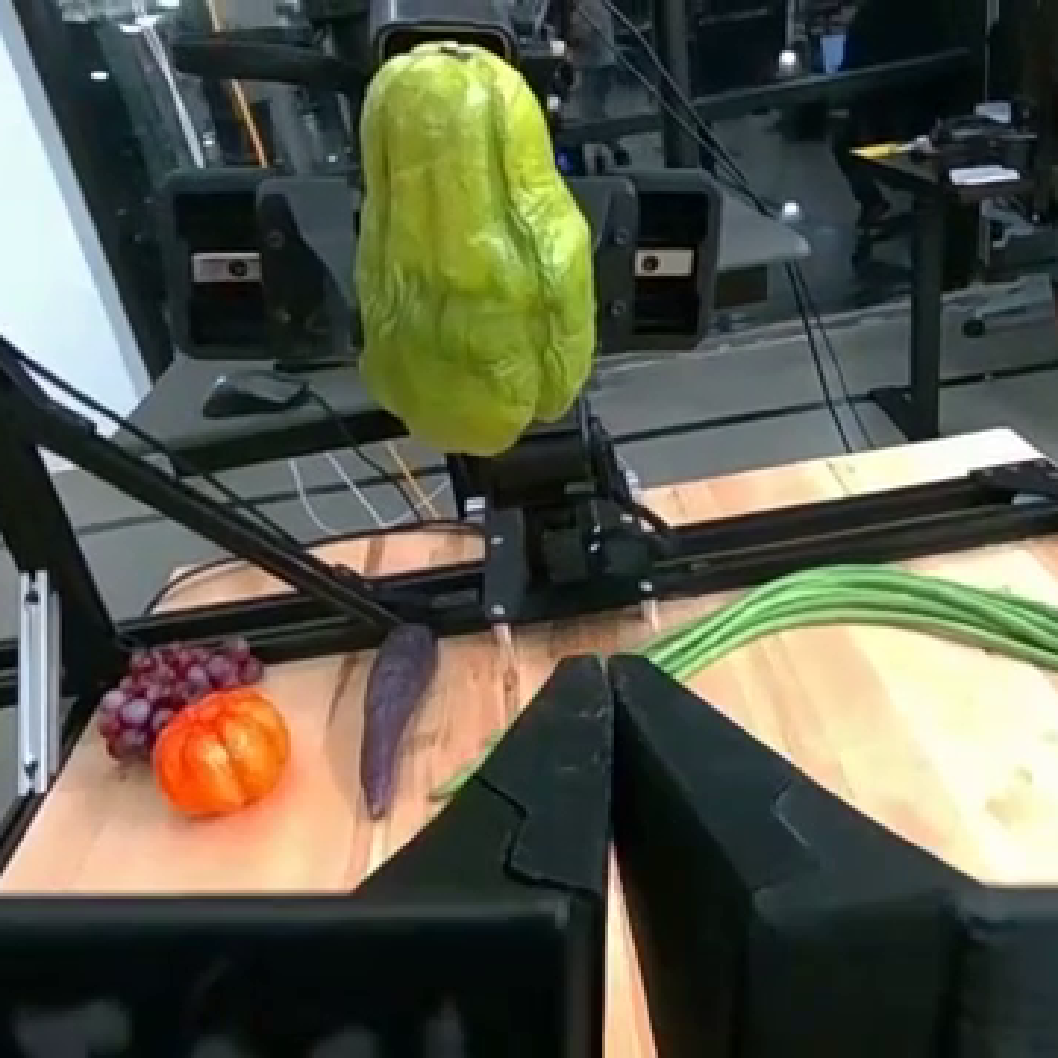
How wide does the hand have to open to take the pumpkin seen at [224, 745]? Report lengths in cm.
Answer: 7.8 centimeters
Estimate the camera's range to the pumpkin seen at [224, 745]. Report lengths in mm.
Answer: 561 millimeters
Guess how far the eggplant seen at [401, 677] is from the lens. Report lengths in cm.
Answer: 64.3 centimeters
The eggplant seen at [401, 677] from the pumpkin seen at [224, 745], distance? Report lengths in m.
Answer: 0.127 meters
